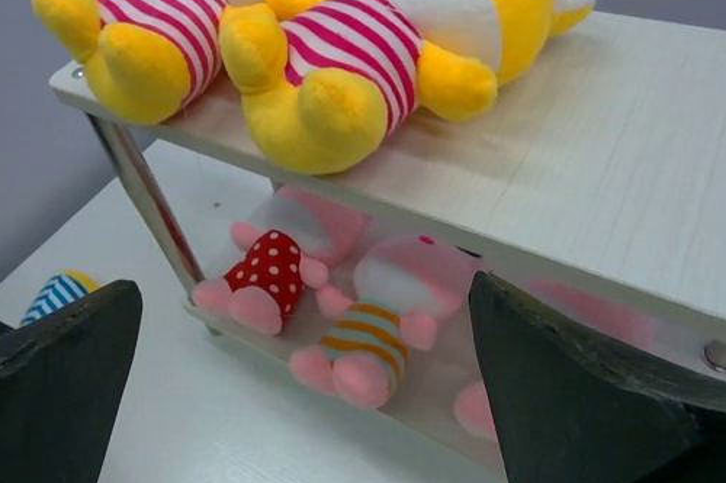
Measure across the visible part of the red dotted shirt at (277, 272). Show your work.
Real span ~ 6.6 cm
Endpoints: (246, 254), (304, 289)
Apparent span = sqrt((304 - 246)**2 + (289 - 254)**2) = 68 px
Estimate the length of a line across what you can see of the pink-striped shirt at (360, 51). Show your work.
Real span ~ 6.8 cm
Endpoints: (293, 17), (416, 80)
Apparent span = sqrt((416 - 293)**2 + (80 - 17)**2) = 138 px
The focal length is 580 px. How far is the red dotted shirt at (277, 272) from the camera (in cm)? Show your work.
Distance = focal length * real span / apparent span = 580 * 6.6 / 68 = 56.3 cm
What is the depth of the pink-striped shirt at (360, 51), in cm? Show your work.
Distance = focal length * real span / apparent span = 580 * 6.8 / 138 = 28.6 cm
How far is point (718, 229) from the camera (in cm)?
23.7
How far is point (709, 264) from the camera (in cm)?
22.7
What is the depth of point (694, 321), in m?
0.220
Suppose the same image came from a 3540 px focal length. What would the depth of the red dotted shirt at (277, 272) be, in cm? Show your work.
Distance = focal length * real span / apparent span = 3540 * 6.6 / 68 = 343.6 cm
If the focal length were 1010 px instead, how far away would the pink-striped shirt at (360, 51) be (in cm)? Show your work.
Distance = focal length * real span / apparent span = 1010 * 6.8 / 138 = 49.8 cm
